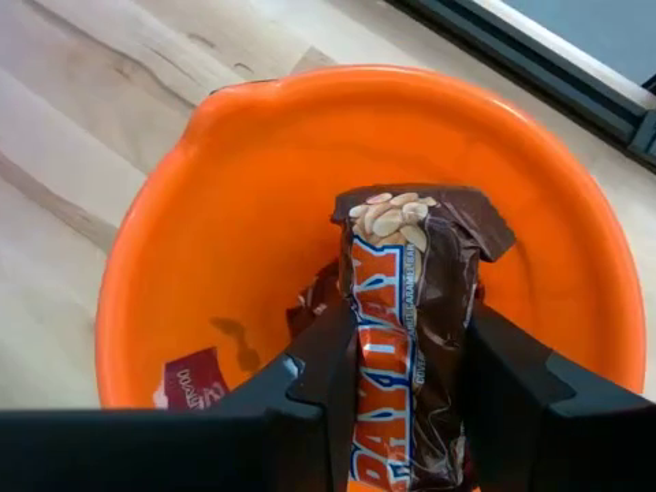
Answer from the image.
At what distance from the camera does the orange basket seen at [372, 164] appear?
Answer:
approximately 163 millimetres
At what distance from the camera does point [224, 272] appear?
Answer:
approximately 177 millimetres
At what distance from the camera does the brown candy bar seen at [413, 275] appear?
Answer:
approximately 85 millimetres
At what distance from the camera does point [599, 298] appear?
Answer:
approximately 133 millimetres
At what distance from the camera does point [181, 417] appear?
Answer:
approximately 36 millimetres
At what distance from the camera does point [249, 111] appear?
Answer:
approximately 146 millimetres
